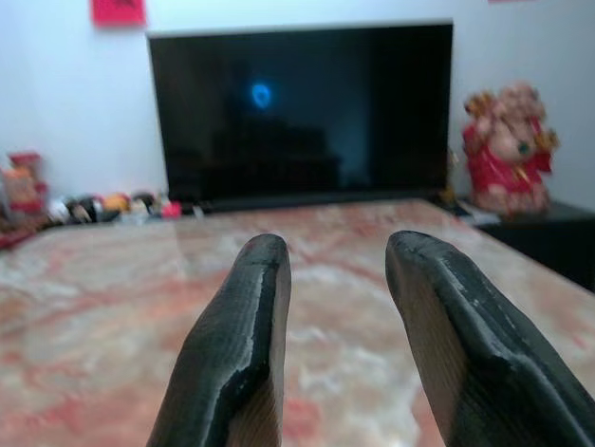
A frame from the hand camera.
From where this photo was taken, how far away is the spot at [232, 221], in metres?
About 0.839m.
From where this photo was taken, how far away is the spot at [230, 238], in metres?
About 0.706m.
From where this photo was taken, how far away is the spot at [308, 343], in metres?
About 0.349m.
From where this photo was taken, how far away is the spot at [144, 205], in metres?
About 1.476m.
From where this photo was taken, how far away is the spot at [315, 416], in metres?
About 0.264m.
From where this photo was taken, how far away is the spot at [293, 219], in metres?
About 0.807m.
